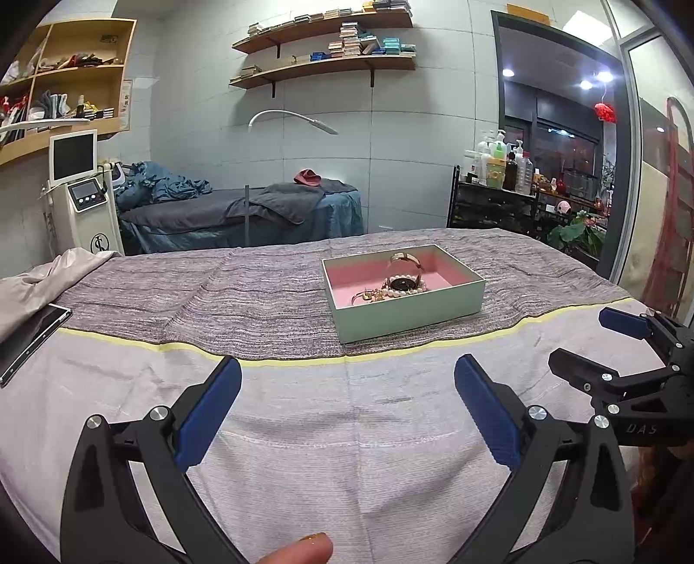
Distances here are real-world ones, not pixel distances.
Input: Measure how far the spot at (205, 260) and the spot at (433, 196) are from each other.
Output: 1.26 m
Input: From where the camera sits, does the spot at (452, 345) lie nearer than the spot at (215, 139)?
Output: yep
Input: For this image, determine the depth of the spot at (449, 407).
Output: 0.20 m
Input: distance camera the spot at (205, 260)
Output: 0.53 m
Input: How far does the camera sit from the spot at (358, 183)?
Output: 1.51 m
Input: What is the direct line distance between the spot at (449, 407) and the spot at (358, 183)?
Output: 1.48 m
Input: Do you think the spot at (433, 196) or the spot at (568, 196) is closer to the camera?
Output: the spot at (433, 196)
